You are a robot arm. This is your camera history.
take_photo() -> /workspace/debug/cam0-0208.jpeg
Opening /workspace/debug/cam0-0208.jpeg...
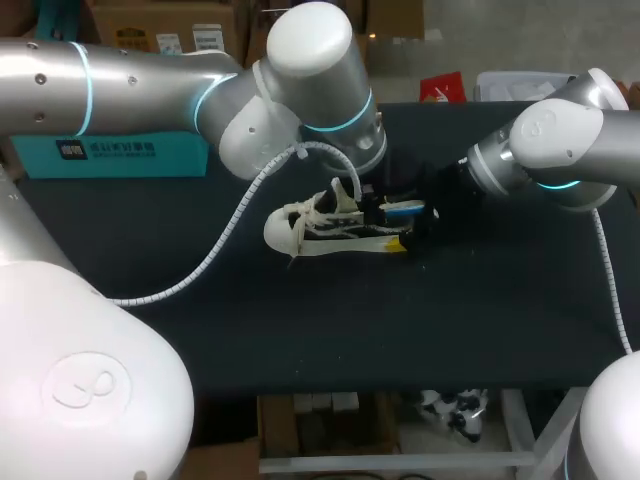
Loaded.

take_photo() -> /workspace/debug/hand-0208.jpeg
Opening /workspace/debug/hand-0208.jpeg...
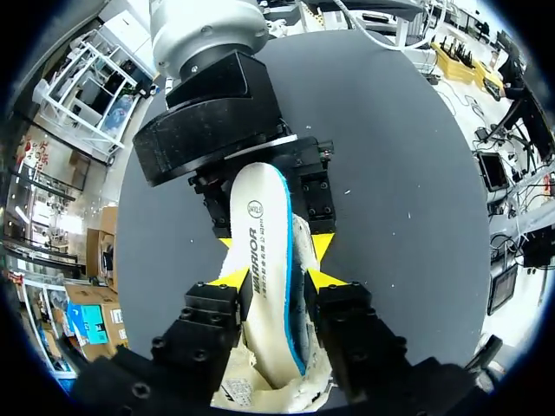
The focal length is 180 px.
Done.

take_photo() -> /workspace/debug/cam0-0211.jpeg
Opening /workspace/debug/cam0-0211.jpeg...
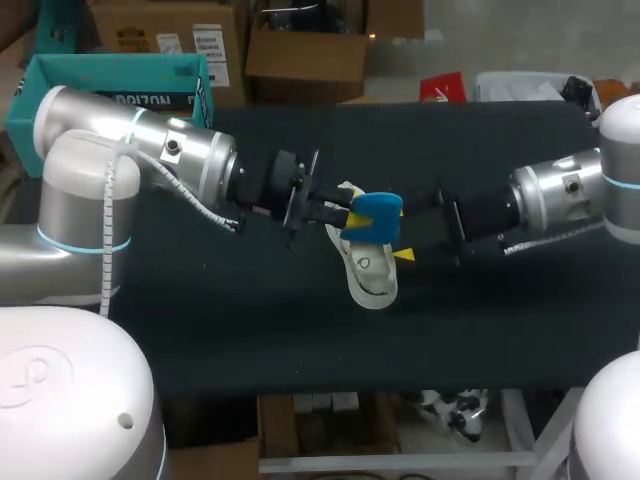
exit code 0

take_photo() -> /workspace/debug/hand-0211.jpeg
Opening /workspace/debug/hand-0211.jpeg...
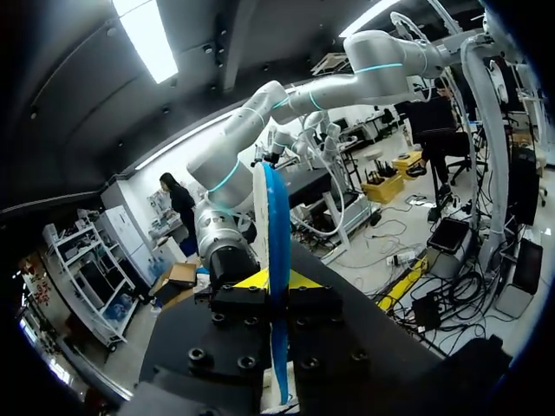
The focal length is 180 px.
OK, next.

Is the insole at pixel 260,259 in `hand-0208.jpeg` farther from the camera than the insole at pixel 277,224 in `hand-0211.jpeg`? Yes
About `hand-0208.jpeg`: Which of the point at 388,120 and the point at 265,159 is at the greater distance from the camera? point at 388,120
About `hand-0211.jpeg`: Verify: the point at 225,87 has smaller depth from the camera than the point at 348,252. No
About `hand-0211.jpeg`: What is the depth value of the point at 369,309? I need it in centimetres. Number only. 26.7
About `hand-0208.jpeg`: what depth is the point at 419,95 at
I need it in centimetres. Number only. 18.4
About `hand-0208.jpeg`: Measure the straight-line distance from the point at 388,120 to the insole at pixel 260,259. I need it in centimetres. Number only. 22.5
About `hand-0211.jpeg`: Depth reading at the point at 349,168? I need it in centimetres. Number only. 230.5
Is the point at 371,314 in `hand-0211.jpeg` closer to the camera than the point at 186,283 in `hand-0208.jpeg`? No
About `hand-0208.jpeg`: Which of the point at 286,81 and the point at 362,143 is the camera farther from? point at 286,81
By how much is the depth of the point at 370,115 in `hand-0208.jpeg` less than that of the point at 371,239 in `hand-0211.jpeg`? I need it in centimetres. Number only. 134.2
